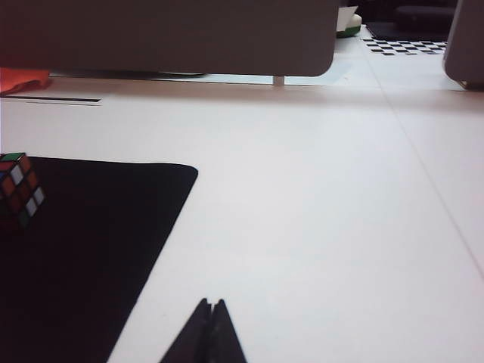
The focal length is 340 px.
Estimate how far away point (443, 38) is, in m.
1.03
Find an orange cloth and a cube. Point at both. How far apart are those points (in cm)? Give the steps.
Orange cloth: pixel (13, 79), depth ≈ 69.1 cm
Cube: pixel (23, 197), depth ≈ 33.1 cm
Gap across the image ≈ 33.3 cm
Depth gap = 69.1 - 33.1 = 36.0 cm
Straight-line distance = sqrt(gap across the image^2 + depth gap^2) = sqrt(33.3^2 + 36.0^2) = 49.0 cm
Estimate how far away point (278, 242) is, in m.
0.32
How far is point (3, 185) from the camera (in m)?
0.30
